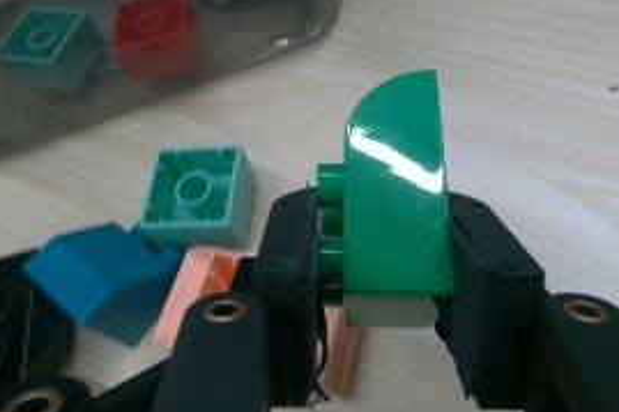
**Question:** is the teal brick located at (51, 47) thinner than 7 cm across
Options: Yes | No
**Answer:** Yes

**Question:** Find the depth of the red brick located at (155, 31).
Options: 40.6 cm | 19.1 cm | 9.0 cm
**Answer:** 19.1 cm

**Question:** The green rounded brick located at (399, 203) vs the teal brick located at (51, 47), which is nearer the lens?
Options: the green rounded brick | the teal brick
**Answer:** the green rounded brick

